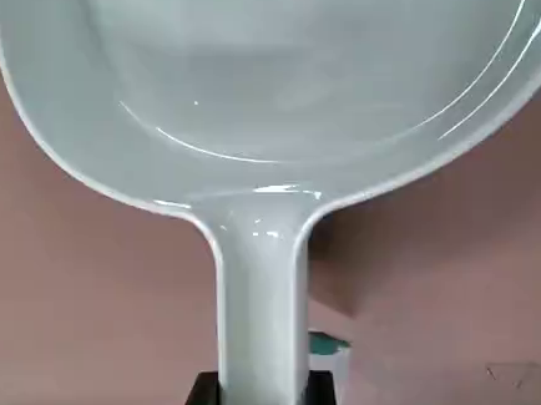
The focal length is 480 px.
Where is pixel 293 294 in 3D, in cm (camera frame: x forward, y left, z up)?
(14.8, -0.7, -2.9)

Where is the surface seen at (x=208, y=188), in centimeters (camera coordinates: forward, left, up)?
(17.6, 2.2, 0.5)

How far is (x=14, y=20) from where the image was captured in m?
0.19

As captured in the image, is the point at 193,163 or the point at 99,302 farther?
the point at 99,302

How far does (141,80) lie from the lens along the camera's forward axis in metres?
0.21

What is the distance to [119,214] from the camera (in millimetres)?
250

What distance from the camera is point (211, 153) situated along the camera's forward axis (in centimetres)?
20.5

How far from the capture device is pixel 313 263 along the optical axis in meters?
0.23

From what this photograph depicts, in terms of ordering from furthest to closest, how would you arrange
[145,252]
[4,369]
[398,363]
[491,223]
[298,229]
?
1. [4,369]
2. [145,252]
3. [398,363]
4. [491,223]
5. [298,229]

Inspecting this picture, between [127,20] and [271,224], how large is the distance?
0.12 m

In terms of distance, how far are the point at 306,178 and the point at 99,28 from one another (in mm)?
114

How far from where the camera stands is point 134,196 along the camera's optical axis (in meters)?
0.16

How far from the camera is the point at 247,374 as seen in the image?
5.74 inches

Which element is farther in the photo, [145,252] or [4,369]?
[4,369]

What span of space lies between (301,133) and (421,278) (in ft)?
0.28

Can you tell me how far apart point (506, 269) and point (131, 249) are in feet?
0.60

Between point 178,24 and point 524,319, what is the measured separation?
202 millimetres

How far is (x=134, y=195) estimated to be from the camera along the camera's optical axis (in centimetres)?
16.3

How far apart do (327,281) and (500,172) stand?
0.09 metres

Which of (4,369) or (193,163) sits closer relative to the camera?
(193,163)

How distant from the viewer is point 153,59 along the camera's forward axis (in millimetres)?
215

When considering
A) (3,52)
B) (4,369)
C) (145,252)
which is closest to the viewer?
(3,52)

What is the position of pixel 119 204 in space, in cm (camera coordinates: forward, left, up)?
(24.9, 7.7, -0.1)
